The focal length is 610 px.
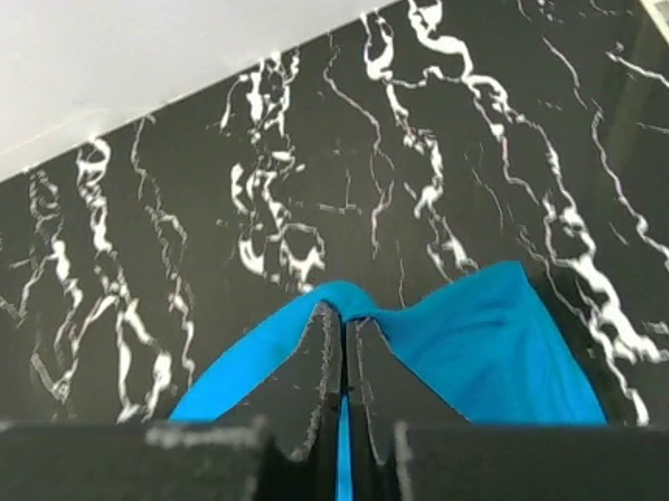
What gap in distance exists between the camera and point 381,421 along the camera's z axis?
8.0 centimetres

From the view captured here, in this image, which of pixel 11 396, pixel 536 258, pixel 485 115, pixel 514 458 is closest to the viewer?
pixel 514 458

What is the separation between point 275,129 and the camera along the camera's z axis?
40.7cm

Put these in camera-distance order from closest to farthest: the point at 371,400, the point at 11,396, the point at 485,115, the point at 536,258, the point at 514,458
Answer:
the point at 514,458, the point at 371,400, the point at 536,258, the point at 485,115, the point at 11,396

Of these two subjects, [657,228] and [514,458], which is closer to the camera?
[514,458]

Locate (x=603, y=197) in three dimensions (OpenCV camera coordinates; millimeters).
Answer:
(149, -29, 333)

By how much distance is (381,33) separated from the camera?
406 millimetres

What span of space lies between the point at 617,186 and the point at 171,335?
27.8 cm

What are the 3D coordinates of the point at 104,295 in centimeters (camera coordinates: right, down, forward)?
(-15.2, 3.0, 40.6)

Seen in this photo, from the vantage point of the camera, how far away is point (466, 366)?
31.1 cm

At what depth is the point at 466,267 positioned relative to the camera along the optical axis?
343mm

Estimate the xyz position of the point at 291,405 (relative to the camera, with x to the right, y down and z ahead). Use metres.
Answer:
(-0.006, 0.022, 0.087)

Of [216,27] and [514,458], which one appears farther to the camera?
[216,27]

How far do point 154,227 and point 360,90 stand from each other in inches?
6.49

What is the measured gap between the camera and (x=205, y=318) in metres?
0.38

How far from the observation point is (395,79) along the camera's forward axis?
15.42 inches

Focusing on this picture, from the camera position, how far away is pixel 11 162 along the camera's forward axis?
449mm

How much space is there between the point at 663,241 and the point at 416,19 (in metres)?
0.21

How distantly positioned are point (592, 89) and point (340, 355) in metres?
0.31

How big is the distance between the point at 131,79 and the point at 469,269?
0.26m

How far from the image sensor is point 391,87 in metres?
0.39

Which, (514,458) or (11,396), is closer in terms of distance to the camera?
(514,458)

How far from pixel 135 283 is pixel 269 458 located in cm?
38.4
